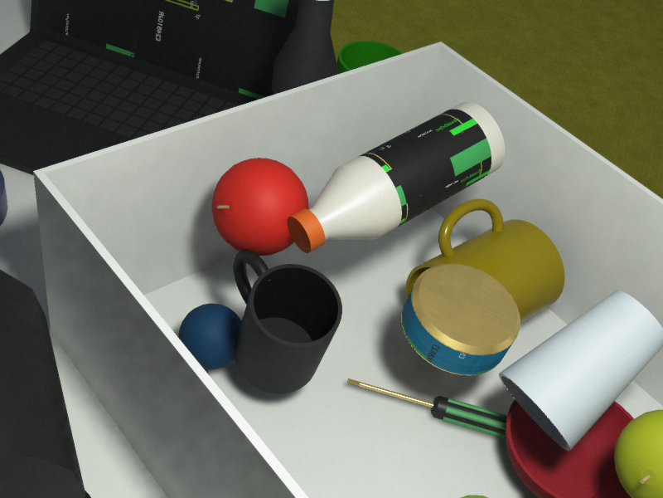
The cup at [584, 367] and the screwdriver at [454, 412]: distance?
122mm

Between the spot at [413, 393] and the spot at [327, 370], what's the distance?
73mm

the mug at [287, 316] further than 1600mm from cam
Write 1 for yes and 0 for no.
0

Measure the mug at [287, 316] to the spot at [415, 276], straight line.
128mm

